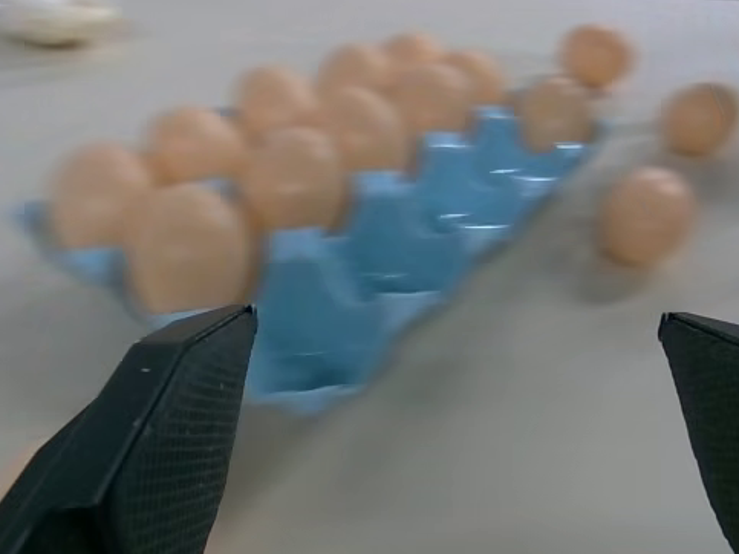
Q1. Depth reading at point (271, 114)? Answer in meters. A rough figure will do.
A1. 0.27

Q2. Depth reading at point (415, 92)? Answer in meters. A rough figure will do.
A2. 0.28

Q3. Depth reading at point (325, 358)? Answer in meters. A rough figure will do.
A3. 0.19

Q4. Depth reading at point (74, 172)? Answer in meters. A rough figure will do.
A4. 0.22

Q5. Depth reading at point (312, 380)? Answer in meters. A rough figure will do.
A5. 0.19

